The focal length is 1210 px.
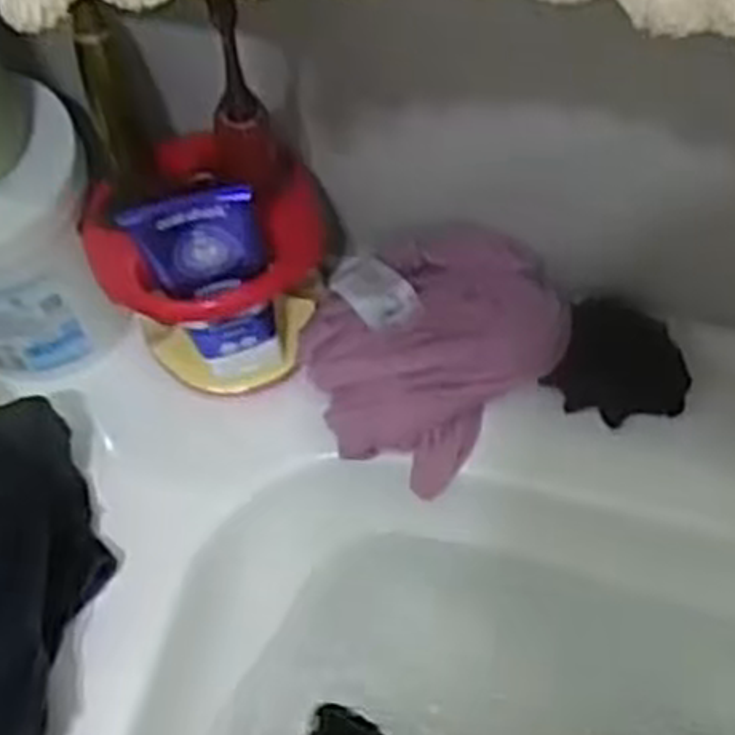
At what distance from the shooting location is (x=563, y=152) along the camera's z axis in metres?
0.623

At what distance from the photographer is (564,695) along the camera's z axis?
0.640 meters

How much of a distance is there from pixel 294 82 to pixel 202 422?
0.767 feet

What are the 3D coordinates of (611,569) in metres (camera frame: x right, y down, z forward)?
(0.135, 0.111, 0.651)

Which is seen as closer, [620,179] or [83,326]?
[620,179]

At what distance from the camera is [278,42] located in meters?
0.616

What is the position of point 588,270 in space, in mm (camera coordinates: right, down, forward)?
(118, -50, 650)

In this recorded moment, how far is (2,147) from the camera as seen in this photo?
612mm

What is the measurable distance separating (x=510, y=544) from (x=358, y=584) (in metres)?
0.101

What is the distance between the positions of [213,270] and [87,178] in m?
0.095

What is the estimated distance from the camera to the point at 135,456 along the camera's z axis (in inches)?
29.64

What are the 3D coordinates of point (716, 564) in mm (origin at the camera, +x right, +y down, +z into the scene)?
(191, 107, 639)

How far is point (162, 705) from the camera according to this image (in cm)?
63.0

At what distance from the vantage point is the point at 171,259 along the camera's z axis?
1.951ft

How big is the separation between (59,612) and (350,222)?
0.262 meters

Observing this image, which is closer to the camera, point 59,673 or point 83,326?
point 59,673

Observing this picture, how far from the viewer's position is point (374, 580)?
711 mm

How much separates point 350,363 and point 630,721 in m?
0.245

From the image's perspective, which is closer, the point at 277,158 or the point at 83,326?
the point at 277,158

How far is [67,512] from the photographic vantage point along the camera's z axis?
24.54 inches

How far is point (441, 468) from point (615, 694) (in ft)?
0.513
